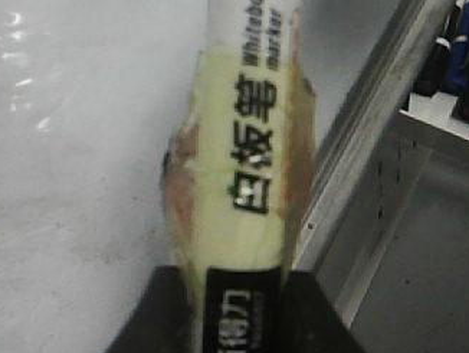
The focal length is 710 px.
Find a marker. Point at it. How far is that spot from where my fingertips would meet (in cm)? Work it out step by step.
Where the fingertips would meet: pixel (233, 322), depth: about 11.6 cm
Marker: pixel (239, 156), depth: about 11.2 cm
Ahead = object depth - fingertip depth = 11.2 - 11.6 = -0.4 cm
Right of the fingertips: about 0.1 cm
Down from the fingertips: about -2.7 cm
Straight-line distance = sqrt(ahead^2 + right^2 + down^2) = sqrt((-0.4)^2 + 0.1^2 + (-2.7)^2) = 2.7 cm
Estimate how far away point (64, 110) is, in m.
0.19
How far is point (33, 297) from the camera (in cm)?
18.3
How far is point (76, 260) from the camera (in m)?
0.19
